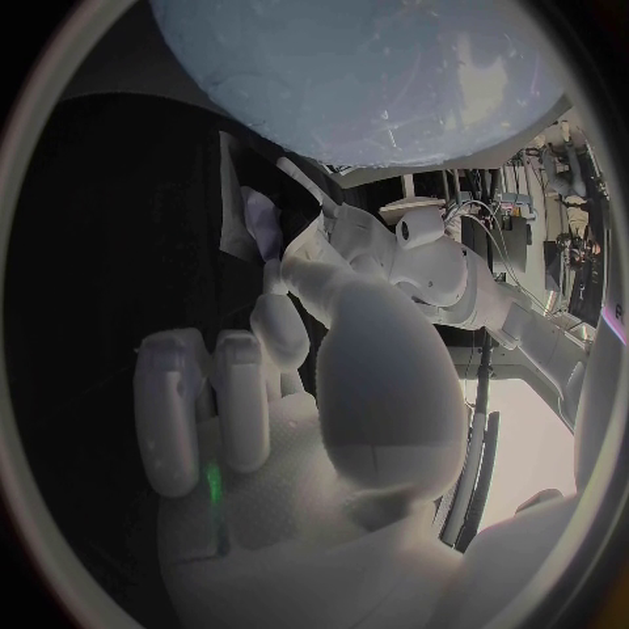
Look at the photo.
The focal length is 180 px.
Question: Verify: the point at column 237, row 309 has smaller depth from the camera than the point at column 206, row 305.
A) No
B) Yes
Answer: A) No

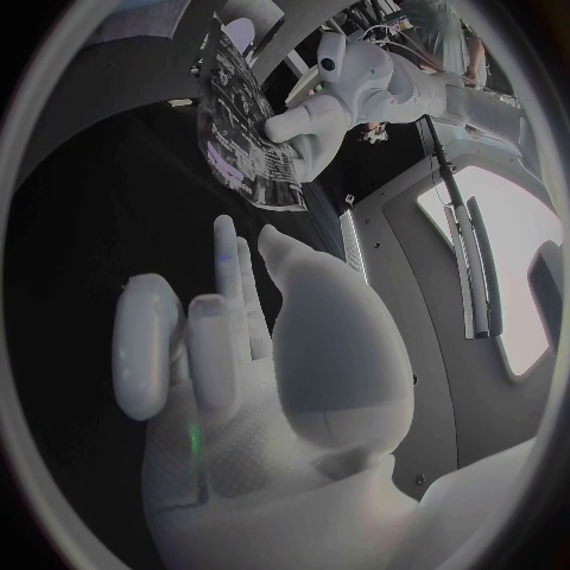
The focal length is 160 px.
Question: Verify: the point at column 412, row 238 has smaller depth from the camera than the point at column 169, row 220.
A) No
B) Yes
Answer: A) No

